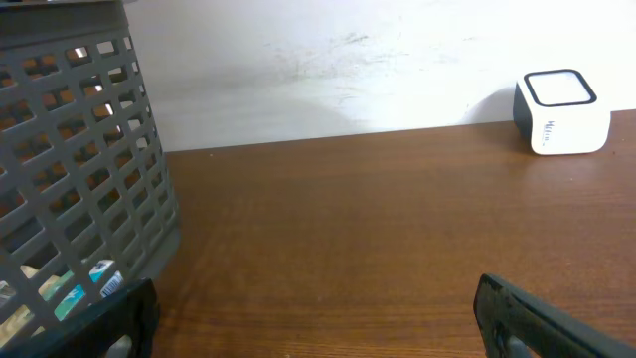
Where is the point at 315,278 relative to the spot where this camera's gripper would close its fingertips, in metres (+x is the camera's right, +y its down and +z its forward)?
(-0.003, 0.066, 0.230)

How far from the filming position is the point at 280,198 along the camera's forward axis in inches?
18.49

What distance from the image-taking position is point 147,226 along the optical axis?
0.336m

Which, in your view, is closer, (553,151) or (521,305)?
(521,305)

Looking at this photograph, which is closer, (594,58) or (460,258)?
(460,258)

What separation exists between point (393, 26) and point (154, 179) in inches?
16.89

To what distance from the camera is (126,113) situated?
292 millimetres

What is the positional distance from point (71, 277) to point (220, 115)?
464mm

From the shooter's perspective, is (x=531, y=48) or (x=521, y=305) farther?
(x=531, y=48)

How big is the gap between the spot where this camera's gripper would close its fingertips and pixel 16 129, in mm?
226

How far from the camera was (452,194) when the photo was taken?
0.413 metres

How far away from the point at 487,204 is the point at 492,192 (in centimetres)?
2.9

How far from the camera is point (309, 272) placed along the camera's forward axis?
1.095 feet

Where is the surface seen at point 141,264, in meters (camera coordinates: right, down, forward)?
(-0.185, 0.087, 0.333)

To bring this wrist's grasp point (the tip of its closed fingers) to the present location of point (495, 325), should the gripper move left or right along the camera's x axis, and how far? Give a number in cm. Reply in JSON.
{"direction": "right", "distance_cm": 4.6}

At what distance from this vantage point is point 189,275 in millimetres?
357

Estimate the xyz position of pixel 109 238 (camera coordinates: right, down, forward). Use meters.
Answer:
(-0.184, 0.051, 0.280)

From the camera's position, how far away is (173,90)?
0.647 metres

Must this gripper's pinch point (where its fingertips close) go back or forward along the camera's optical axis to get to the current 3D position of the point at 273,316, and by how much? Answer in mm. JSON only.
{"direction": "forward", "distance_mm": 198}

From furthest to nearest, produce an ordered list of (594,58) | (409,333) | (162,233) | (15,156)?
(594,58)
(162,233)
(409,333)
(15,156)

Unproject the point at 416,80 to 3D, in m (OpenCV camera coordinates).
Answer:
(0.170, -0.175, 0.565)

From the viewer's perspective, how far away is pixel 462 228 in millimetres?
355

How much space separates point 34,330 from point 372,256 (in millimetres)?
278

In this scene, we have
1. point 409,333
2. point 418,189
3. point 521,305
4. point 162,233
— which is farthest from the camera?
point 418,189

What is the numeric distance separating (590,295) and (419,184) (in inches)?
8.67

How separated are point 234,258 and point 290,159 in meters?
0.245

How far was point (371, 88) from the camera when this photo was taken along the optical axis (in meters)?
0.585
